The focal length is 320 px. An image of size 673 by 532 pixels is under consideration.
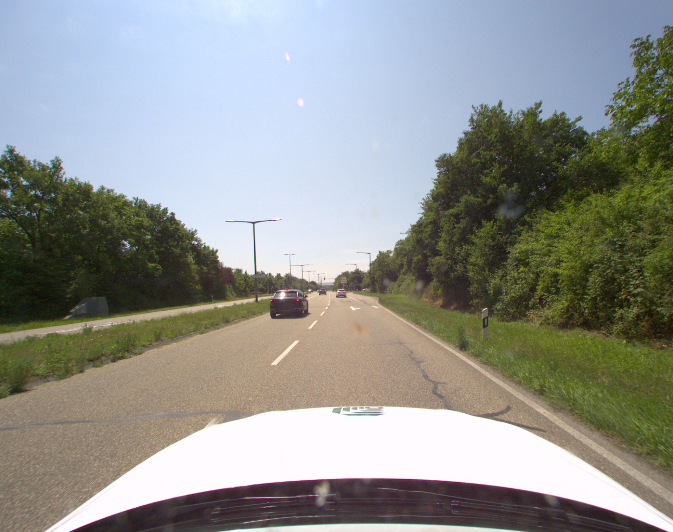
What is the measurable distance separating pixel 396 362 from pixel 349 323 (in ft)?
23.2

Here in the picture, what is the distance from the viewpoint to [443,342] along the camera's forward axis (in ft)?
26.5

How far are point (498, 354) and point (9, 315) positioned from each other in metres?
29.3

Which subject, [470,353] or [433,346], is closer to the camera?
[470,353]

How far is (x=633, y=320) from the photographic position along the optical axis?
23.6 feet

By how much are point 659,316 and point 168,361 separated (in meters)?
11.4

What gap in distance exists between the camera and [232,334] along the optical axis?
11.1 m

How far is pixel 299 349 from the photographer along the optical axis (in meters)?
7.92

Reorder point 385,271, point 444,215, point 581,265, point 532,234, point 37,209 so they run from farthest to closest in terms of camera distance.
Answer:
point 385,271 → point 37,209 → point 444,215 → point 532,234 → point 581,265

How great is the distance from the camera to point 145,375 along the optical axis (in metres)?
5.91

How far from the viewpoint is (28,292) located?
23119mm

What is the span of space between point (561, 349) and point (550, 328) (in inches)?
109

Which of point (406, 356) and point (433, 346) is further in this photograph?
point (433, 346)

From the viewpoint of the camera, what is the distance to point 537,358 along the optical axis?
17.1ft

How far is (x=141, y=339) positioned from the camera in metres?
9.12

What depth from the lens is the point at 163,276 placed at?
45.3m

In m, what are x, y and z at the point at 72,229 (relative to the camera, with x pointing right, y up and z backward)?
(-20.52, 2.72, -26.11)

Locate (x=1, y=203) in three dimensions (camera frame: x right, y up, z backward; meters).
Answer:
(-24.66, 4.45, -25.16)

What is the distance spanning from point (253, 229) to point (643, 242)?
104 ft

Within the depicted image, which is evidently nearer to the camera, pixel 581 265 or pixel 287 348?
pixel 287 348

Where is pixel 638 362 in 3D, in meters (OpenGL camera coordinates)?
(5.37, -1.69, -5.19)

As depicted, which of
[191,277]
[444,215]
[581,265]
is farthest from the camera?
[191,277]

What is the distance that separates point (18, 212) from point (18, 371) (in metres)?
26.8
